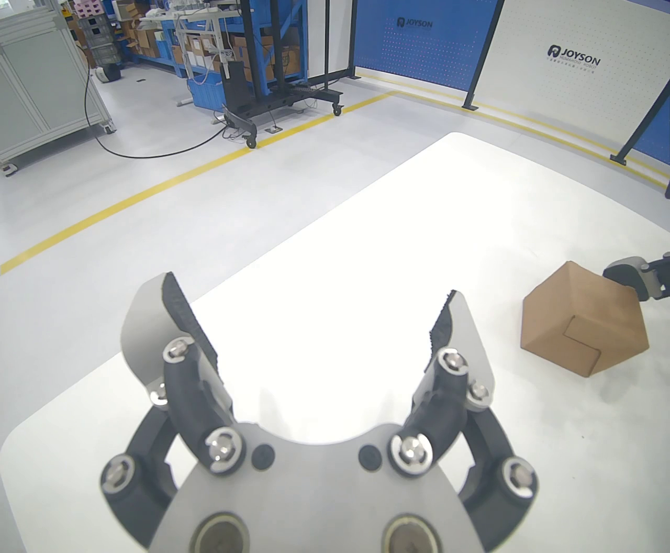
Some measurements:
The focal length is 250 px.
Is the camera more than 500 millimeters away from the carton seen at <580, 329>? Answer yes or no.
no
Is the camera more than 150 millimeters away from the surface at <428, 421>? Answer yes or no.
no
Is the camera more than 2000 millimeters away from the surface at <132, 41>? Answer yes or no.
yes
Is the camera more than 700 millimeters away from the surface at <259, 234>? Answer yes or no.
yes
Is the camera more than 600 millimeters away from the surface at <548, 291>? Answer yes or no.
no
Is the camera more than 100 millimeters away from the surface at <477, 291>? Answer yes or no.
yes
